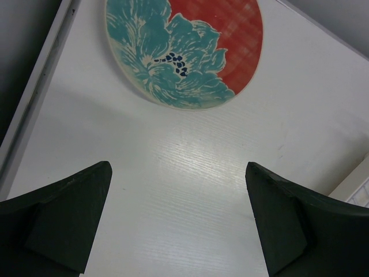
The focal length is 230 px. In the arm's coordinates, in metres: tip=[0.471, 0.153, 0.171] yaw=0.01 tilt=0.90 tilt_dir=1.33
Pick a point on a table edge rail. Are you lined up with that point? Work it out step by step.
Table edge rail: at (35, 87)
Where the gripper would land if it went straight down: (145, 150)
Gap right in the image ≈ -0.134 m
Gap up in the image ≈ 0.082 m
Image right, in the arm's axes = (cos(yaw), sin(yaw)) = (cos(0.01), sin(0.01)) = (1.000, 0.010)
Image up, in the arm's axes = (-sin(yaw), cos(yaw)) = (-0.010, 1.000)
Move = gap right * image right + gap up * image up = -0.134 * (1.000, 0.010) + 0.082 * (-0.010, 1.000) = (-0.135, 0.081) m
New position = tip + move = (0.471, 0.153) + (-0.135, 0.081) = (0.336, 0.234) m
Distance to move = sqrt((-0.135)^2 + 0.081^2) = 0.157 m
Lined up (within 0.02 m)? 0.157 >= 0.02, so no
